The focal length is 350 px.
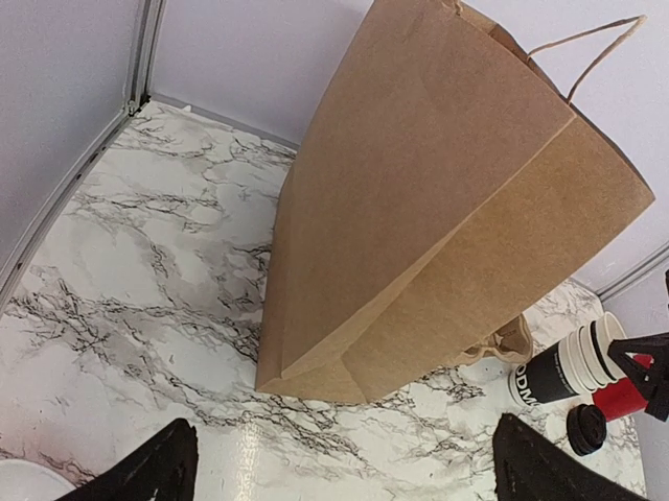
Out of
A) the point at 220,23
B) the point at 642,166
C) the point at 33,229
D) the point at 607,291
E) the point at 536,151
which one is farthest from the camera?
the point at 607,291

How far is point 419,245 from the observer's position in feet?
0.465

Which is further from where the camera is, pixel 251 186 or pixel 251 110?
pixel 251 110

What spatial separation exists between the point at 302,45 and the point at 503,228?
0.399 metres

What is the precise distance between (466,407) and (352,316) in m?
0.302

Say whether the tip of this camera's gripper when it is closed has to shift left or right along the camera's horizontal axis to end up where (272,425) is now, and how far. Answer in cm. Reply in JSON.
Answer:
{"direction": "left", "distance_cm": 6.2}

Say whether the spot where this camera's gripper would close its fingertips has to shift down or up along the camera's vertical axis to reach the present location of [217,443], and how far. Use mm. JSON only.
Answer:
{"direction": "down", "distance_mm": 103}

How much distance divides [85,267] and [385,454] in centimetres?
34.9

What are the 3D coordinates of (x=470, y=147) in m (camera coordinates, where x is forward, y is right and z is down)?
(0.125, 0.050, -0.042)

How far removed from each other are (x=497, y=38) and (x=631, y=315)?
882 millimetres

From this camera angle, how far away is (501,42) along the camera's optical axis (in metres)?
0.250

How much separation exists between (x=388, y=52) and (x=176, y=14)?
14.59 inches

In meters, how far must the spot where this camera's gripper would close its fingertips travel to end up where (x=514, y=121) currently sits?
0.117

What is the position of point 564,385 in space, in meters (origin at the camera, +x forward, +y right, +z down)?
(0.359, 0.279, 0.160)

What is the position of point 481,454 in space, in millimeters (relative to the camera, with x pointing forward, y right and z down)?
(360, 171, 240)

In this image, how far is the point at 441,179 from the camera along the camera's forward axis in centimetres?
13.8

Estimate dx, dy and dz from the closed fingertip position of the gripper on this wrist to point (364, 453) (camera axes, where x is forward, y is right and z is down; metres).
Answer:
(0.214, 0.022, 0.138)

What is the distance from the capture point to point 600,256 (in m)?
0.714

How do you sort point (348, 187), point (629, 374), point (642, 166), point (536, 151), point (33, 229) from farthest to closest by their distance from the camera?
1. point (642, 166)
2. point (33, 229)
3. point (629, 374)
4. point (348, 187)
5. point (536, 151)

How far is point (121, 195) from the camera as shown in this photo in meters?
0.341

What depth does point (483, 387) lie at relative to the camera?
16.61 inches

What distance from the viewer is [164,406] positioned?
0.253m

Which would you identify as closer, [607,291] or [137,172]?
[137,172]

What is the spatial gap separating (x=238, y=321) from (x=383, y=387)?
150mm

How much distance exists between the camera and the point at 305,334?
226 mm

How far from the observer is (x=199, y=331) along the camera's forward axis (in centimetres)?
30.5

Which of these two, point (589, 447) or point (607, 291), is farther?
point (607, 291)
